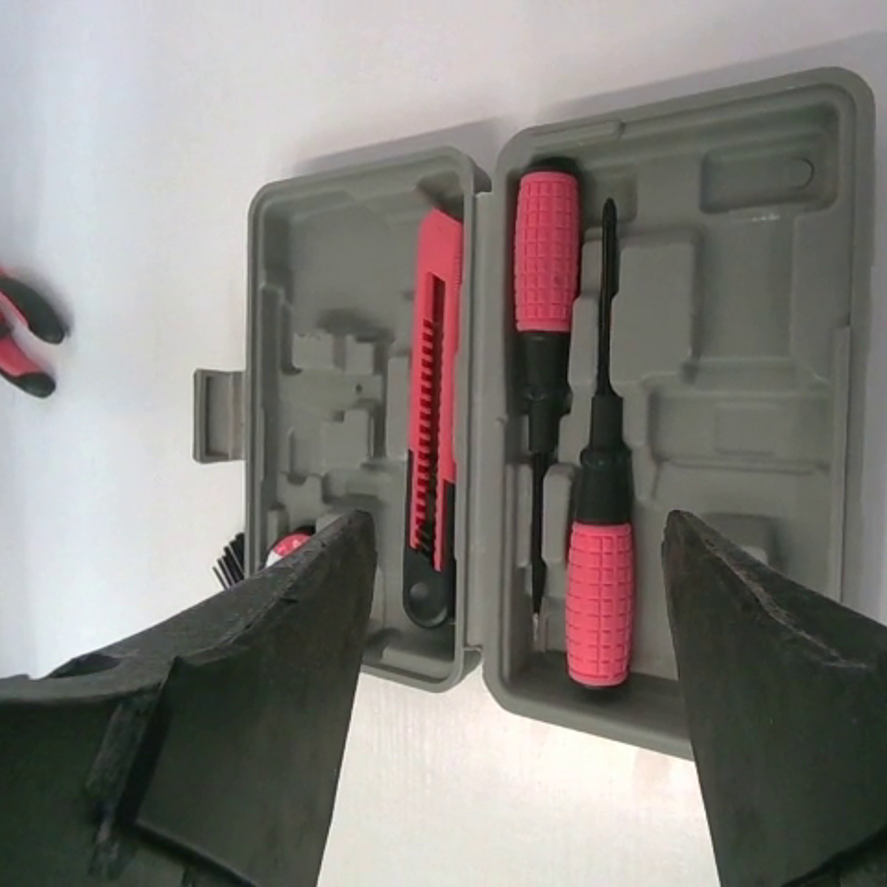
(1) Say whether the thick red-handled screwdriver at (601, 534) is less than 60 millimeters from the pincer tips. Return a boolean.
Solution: False
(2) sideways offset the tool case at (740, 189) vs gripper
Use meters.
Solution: 0.067 meters right.
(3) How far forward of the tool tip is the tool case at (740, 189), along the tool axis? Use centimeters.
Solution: About 11.5 centimeters.
